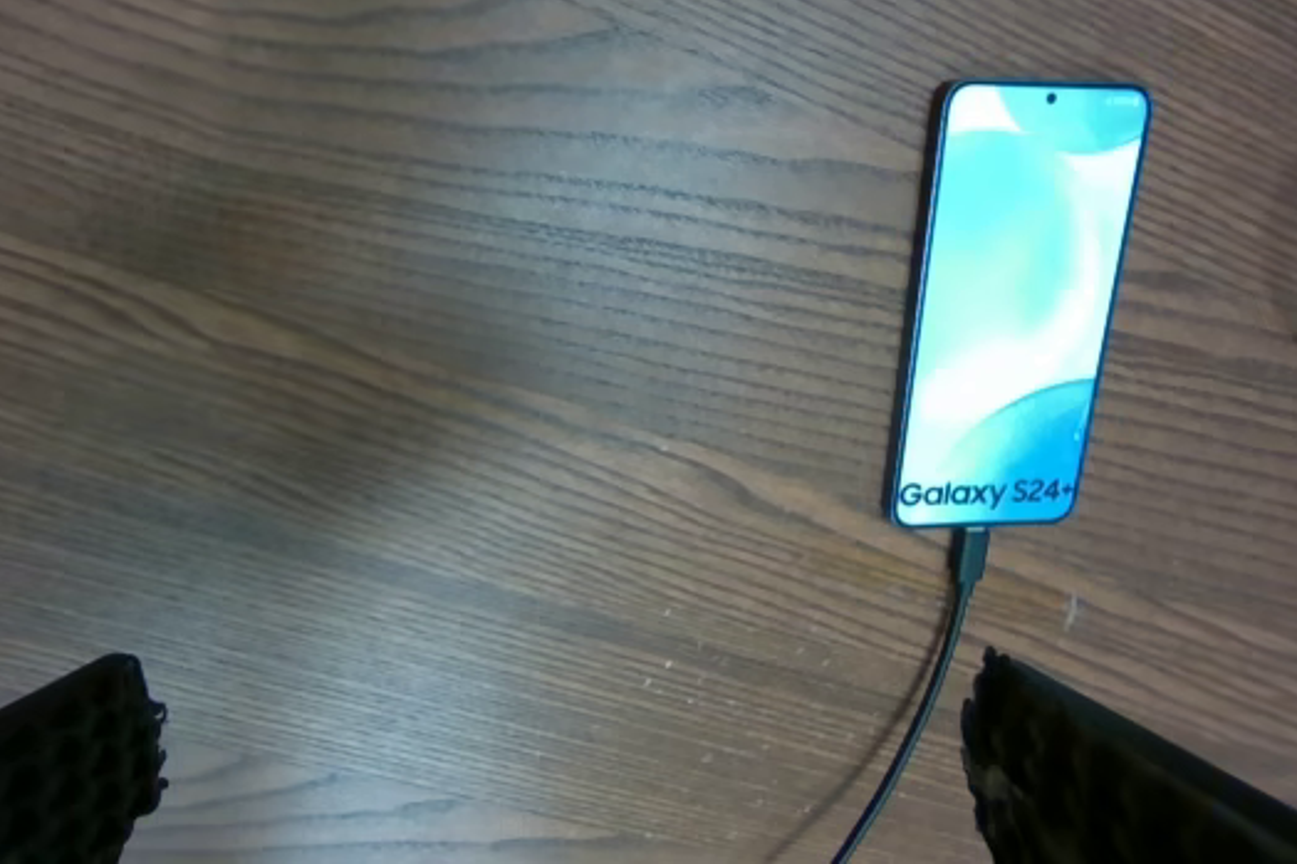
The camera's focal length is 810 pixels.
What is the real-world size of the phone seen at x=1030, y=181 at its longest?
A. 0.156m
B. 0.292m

A

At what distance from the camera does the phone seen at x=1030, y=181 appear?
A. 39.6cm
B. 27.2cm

B

